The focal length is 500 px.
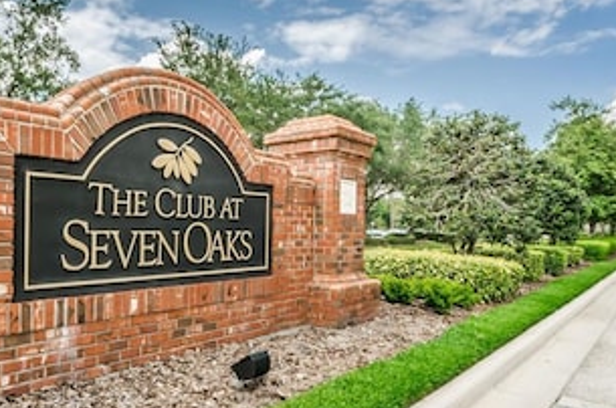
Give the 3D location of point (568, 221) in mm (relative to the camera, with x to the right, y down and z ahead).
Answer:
(8497, 617, 20212)

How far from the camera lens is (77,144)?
3.38 m

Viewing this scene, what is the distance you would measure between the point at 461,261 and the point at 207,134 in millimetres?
6119

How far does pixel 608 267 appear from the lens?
18.7 metres

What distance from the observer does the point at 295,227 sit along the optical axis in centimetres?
587

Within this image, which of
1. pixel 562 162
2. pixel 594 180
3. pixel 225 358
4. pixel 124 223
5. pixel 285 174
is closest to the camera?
pixel 124 223

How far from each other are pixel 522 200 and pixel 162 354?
1070cm

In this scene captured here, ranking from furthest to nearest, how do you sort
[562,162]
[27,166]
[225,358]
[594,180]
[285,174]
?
[594,180]
[562,162]
[285,174]
[225,358]
[27,166]

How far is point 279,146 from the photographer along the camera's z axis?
670cm

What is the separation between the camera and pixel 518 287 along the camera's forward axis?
1060cm

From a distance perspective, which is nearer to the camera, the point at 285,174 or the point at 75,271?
the point at 75,271

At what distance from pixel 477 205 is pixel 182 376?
10.1 metres

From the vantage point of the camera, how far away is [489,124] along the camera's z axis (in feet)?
43.6

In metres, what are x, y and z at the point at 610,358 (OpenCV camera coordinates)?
(3.26, 1.77, 6.72)

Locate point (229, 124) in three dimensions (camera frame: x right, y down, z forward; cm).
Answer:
(-83, -79, 486)

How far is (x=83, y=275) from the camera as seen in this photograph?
11.4ft

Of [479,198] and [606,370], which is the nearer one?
[606,370]

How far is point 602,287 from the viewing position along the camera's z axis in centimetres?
1360

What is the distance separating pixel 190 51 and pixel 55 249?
1895 centimetres

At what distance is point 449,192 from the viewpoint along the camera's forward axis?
1314 centimetres

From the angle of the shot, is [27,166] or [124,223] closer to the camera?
[27,166]

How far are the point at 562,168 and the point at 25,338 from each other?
20484mm

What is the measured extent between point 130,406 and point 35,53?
16124 millimetres
